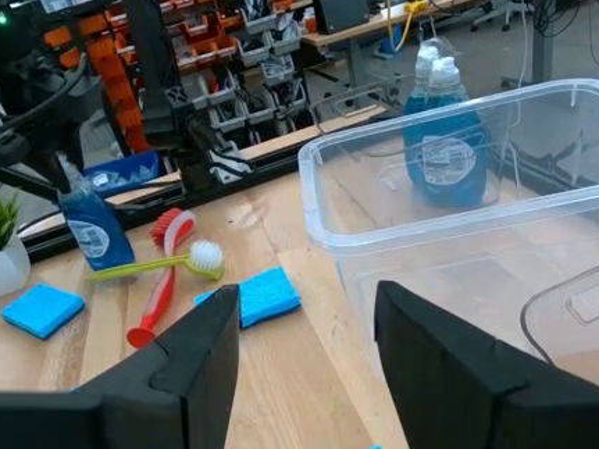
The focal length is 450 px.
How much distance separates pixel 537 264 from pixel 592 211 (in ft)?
0.139

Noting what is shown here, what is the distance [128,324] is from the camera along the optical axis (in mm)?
489

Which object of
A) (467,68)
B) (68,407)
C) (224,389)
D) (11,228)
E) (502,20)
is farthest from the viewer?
(502,20)

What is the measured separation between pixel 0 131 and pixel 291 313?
348mm

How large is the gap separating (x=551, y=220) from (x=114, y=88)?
261.6cm

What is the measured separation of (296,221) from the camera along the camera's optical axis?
1.982ft

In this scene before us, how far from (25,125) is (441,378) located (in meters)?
0.496

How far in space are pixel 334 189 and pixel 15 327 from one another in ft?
1.422

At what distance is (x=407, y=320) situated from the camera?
0.087 metres

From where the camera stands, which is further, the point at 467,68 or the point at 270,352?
the point at 467,68

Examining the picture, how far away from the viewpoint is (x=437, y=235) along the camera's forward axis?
0.866 feet

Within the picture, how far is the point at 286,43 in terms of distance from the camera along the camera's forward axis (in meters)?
2.186

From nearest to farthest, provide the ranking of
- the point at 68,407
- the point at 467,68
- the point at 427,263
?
the point at 68,407, the point at 427,263, the point at 467,68

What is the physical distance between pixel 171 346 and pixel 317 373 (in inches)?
13.00

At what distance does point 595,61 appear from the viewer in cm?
315.1

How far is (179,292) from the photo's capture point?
51.8cm

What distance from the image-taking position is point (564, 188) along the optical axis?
0.433 metres

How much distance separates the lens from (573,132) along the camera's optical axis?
1.345 feet

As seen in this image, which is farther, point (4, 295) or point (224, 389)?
point (4, 295)

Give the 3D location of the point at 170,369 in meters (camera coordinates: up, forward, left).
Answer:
(-0.021, 0.063, 0.019)

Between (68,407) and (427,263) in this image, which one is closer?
(68,407)

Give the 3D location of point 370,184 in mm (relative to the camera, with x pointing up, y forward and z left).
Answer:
(39, 447, -67)

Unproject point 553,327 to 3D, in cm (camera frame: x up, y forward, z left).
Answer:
(-6.3, 28.7, -15.4)
